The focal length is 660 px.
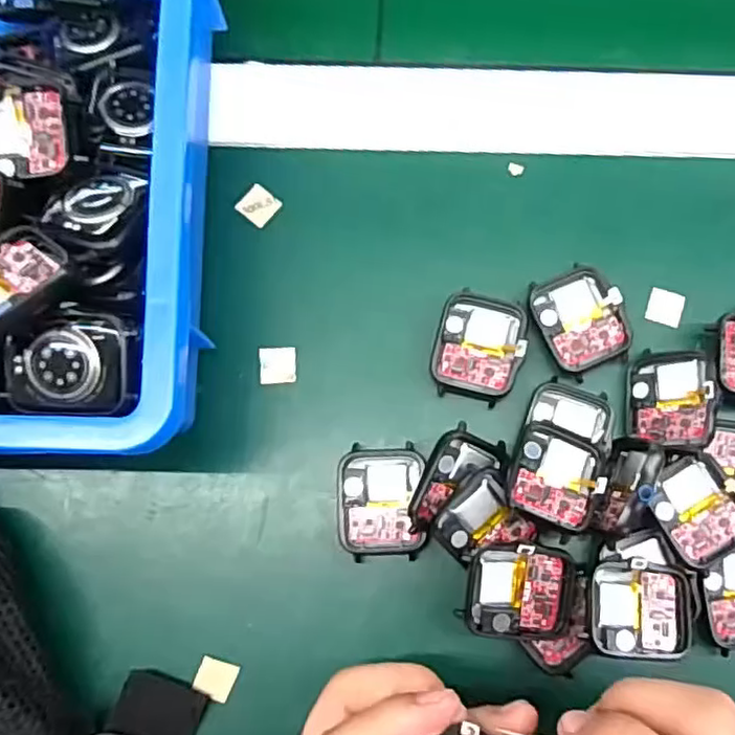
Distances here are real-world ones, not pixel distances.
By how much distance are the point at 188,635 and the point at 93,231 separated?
0.536 feet

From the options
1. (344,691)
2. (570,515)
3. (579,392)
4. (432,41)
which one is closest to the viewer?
(344,691)

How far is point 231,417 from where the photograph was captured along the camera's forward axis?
29.9cm

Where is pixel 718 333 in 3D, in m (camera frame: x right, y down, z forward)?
(0.150, -0.015, 0.264)

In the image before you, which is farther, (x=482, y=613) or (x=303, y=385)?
(x=303, y=385)

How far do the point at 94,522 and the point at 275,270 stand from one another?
13.4 cm

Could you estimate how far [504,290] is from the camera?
1.009 ft

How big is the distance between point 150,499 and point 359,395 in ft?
0.327

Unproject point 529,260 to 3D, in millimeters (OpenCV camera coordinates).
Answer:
(78, -50, 309)

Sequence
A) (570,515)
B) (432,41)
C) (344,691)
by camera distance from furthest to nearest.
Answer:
1. (432,41)
2. (570,515)
3. (344,691)

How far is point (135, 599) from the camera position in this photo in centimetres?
28.8

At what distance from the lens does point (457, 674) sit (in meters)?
0.263

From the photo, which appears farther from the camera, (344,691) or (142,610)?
(142,610)

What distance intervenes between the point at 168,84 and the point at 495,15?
0.571ft

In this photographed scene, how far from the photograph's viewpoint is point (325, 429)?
0.294 m

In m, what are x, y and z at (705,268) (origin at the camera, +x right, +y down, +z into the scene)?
(0.159, -0.046, 0.295)

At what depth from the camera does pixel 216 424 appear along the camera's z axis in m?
0.299

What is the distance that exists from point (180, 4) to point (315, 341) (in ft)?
0.437

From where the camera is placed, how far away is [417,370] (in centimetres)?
29.8

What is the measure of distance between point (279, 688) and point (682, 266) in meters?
0.260

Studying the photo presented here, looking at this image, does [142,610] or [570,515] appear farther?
[142,610]

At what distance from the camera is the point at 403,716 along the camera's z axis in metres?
0.185

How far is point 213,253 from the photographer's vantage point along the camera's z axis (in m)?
0.314
